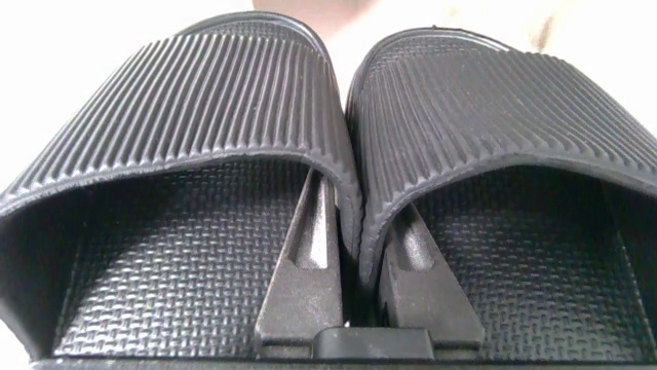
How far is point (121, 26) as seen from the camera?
1.255 feet

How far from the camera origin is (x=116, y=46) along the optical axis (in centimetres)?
41.2

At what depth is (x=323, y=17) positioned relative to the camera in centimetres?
45.0
